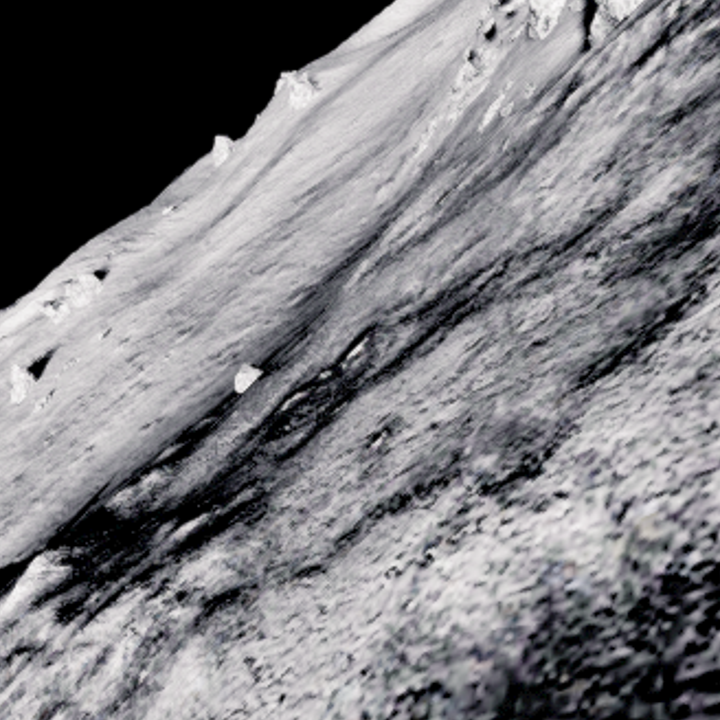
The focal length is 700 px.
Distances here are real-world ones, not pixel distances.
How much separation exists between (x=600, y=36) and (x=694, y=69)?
20.8 meters

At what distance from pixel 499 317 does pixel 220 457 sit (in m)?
2.81

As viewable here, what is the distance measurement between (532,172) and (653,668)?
398 cm

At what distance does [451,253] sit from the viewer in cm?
493

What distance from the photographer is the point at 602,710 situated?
1257mm

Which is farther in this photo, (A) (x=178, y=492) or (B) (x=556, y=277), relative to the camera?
(A) (x=178, y=492)

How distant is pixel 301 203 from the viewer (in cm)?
4932

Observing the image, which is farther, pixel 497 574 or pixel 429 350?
pixel 429 350

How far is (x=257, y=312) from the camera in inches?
1429

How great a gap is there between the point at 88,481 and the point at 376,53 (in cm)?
5712

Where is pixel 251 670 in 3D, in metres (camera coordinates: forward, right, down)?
(2.21, -0.37, 1.05)

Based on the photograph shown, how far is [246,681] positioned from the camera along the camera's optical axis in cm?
218

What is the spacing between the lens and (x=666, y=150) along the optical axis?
3382mm

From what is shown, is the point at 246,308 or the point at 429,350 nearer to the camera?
the point at 429,350

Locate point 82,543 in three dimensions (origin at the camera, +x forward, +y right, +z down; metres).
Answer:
(5.42, -2.23, 1.48)

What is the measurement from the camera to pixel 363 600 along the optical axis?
211 centimetres

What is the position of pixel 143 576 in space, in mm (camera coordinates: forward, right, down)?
(3662, -1180, 1185)

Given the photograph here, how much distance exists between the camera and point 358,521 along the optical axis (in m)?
2.61

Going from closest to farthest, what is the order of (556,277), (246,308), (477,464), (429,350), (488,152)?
(477,464) < (556,277) < (429,350) < (488,152) < (246,308)

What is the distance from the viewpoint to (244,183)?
71.5 meters

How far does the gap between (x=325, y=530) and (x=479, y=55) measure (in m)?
35.7

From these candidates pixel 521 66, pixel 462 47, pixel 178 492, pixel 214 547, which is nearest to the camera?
pixel 214 547

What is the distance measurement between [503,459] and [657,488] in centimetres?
63
